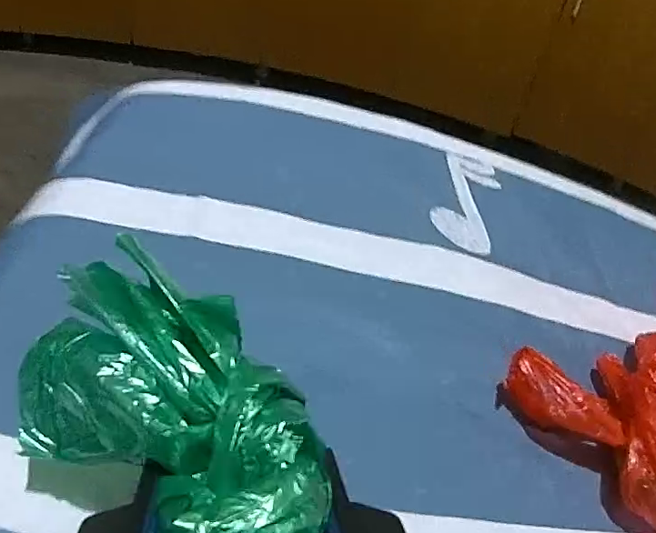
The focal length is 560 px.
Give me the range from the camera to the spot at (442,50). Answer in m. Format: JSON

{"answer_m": 1.429}

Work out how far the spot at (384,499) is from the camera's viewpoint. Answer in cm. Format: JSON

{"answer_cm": 15.4}

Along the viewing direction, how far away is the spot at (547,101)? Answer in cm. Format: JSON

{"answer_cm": 149.4}

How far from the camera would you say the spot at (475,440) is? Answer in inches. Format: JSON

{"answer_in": 7.1}

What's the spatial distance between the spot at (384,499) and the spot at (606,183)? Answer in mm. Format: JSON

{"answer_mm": 1806}

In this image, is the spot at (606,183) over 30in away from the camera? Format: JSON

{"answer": true}

